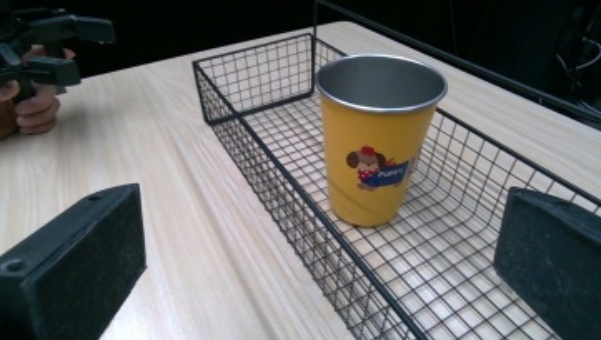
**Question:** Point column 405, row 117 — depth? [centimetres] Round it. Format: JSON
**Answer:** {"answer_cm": 21}

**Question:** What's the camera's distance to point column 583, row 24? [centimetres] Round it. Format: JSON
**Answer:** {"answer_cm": 148}

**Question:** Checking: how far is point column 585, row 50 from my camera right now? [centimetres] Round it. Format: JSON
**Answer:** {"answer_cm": 153}

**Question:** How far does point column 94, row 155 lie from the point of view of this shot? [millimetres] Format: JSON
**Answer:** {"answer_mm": 373}

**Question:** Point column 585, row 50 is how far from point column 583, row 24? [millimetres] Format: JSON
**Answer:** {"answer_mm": 115}

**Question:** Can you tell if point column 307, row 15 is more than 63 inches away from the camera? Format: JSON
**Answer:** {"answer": false}

